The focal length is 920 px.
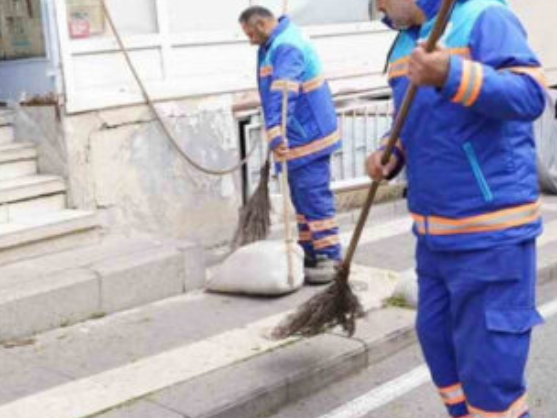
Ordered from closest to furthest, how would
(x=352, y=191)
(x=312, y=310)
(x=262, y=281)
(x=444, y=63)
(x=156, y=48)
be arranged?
1. (x=444, y=63)
2. (x=312, y=310)
3. (x=262, y=281)
4. (x=156, y=48)
5. (x=352, y=191)

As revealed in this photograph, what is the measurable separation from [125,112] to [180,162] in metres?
0.62

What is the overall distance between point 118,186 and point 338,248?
5.32 feet

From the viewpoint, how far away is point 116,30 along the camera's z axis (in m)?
6.60

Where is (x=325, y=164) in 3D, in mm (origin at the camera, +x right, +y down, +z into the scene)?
(310, -297, 6072)

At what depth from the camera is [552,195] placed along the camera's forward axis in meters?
9.53

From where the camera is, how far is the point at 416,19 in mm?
3322

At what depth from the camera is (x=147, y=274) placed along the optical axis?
18.8 feet

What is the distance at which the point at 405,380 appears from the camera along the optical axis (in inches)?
180

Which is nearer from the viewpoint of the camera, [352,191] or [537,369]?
[537,369]

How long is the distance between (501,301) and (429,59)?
90 centimetres

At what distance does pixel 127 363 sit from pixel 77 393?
1.41ft

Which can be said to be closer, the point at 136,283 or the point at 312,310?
the point at 312,310

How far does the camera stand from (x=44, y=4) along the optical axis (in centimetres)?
626

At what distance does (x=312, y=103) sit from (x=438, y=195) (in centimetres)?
284

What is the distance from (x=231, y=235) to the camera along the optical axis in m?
7.42

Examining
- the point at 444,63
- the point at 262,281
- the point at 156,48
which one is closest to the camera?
the point at 444,63

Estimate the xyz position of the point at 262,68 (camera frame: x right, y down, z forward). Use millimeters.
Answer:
(-98, -902, 5912)

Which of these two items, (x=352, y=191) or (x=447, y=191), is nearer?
(x=447, y=191)

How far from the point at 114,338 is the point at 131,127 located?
1.99m

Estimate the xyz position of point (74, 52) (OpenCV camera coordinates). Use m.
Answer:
(-1.39, -1.08, 6.38)

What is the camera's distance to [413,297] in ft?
17.7

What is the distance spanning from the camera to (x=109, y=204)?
6.51m
